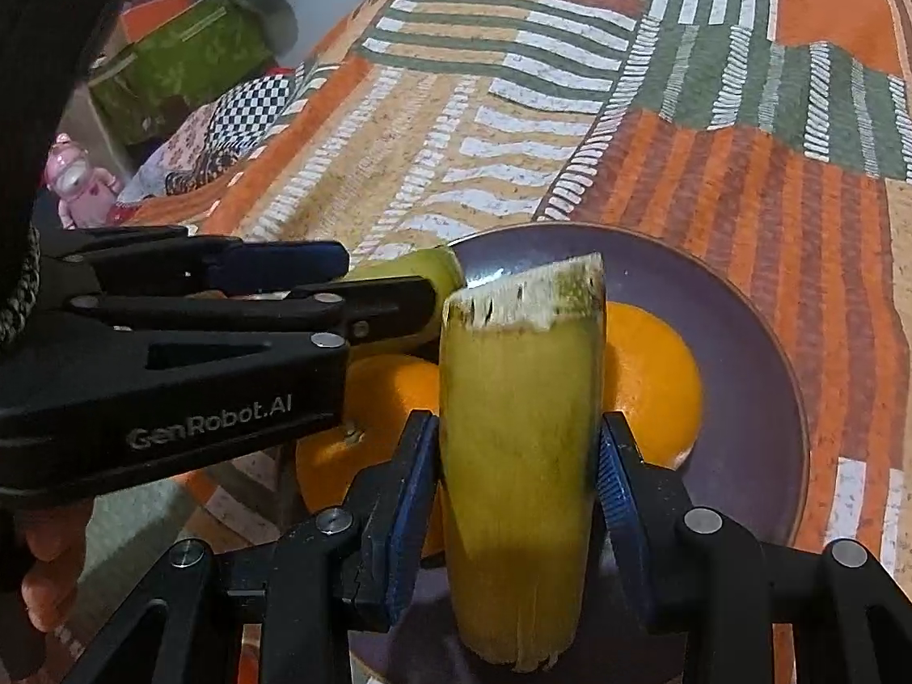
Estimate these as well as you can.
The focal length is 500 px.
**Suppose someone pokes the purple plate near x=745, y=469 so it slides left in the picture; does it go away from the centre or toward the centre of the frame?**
toward the centre

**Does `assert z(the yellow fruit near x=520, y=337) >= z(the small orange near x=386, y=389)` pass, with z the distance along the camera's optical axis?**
no

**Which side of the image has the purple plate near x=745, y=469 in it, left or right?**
right

